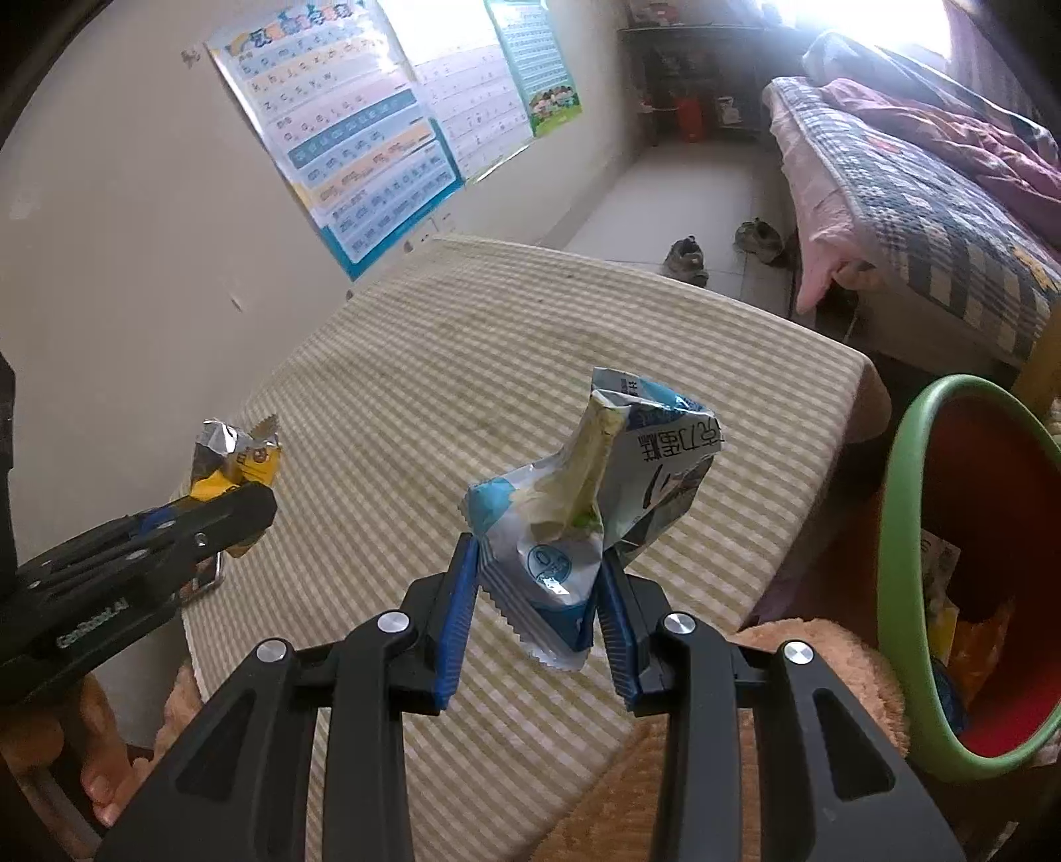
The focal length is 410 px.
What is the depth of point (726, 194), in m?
1.207
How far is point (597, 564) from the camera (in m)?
0.103
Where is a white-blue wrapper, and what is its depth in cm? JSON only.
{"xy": [628, 474], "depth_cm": 10.2}
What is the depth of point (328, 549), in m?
0.262
